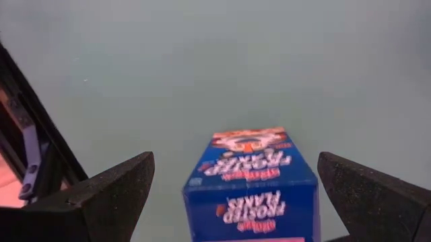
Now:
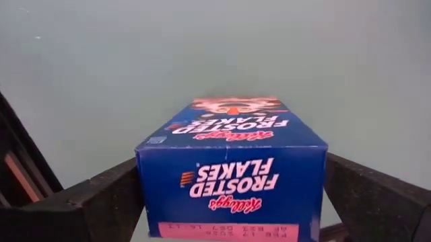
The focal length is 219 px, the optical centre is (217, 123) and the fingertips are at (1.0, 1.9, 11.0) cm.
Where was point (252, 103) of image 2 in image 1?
[263, 136]
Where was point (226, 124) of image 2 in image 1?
[244, 163]
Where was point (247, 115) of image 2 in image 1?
[259, 152]
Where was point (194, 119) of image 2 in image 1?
[218, 158]
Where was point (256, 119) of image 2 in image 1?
[266, 157]
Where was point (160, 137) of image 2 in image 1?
[197, 178]
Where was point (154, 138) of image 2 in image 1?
[193, 180]
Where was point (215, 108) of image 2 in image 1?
[232, 145]
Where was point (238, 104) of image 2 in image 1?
[250, 139]
